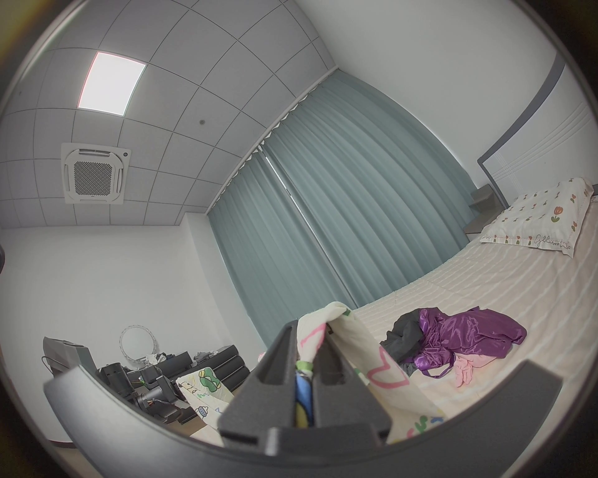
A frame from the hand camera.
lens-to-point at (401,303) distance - 0.9 m
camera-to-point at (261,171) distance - 2.2 m
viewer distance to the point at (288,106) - 1.9 m
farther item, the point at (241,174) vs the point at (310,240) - The point at (241,174)
